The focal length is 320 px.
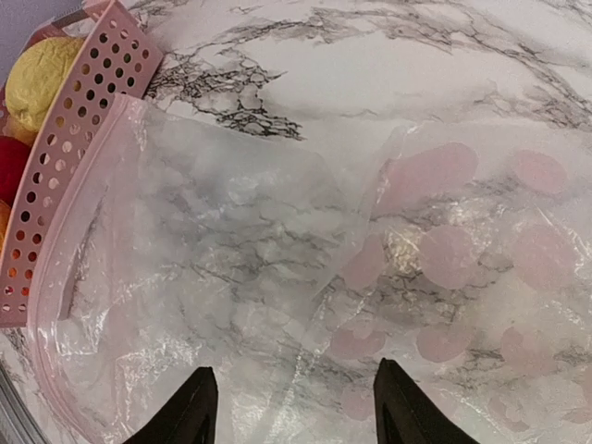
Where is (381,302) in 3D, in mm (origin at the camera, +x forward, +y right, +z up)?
(162, 50, -45)

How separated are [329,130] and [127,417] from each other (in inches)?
10.28

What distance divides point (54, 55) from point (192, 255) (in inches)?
7.41

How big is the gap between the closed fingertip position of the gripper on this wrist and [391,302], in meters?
0.085

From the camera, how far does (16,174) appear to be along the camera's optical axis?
0.189 m

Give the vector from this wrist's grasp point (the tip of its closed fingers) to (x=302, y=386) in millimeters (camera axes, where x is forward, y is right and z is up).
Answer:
(71, 5, -44)

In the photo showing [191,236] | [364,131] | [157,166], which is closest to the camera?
[364,131]

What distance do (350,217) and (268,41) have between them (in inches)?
6.19

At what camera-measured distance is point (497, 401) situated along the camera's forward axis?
128mm

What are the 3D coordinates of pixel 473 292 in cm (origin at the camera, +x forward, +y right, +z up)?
(14.7, 9.8, -3.9)

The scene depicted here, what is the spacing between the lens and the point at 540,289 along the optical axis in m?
0.134

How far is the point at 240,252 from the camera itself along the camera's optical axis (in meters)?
0.194

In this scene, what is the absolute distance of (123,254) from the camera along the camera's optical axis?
8.89 inches

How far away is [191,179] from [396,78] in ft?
0.513

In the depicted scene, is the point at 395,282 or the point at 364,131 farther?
the point at 364,131

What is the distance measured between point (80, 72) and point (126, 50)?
0.049 meters

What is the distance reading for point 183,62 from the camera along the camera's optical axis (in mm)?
253

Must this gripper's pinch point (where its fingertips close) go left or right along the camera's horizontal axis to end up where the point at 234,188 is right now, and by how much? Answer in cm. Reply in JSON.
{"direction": "left", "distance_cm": 3.8}

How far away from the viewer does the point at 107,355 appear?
213mm

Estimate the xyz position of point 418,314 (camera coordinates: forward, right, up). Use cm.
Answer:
(15.5, 6.9, -5.0)

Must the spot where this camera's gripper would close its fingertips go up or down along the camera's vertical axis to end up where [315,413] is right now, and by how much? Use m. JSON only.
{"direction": "down", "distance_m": 0.059}

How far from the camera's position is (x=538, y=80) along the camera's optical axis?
0.504ft

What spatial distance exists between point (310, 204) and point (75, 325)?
0.233 metres

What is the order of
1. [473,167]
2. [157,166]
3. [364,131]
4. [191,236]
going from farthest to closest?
[157,166] → [191,236] → [364,131] → [473,167]

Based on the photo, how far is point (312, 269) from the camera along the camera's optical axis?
0.584 feet

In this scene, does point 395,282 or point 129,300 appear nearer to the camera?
point 395,282

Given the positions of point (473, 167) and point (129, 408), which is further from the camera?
point (129, 408)
